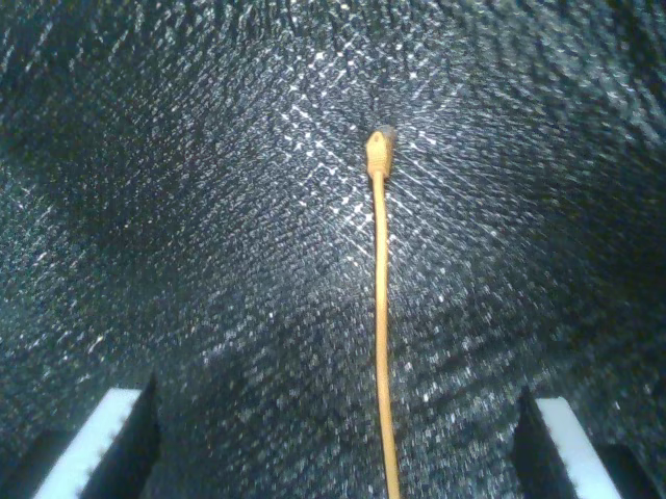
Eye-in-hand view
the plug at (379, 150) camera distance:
14.7 in
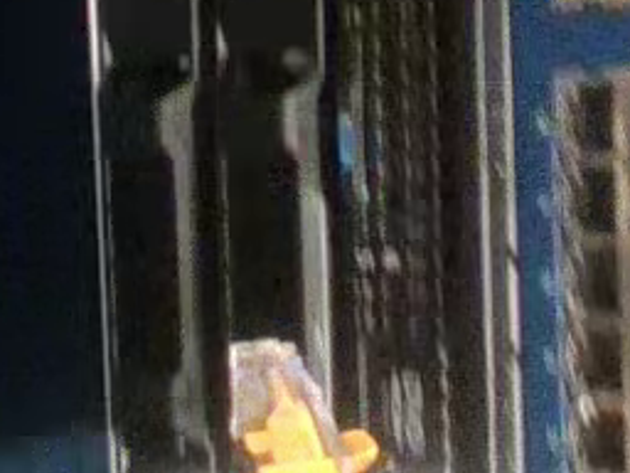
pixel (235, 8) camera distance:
10.8 in
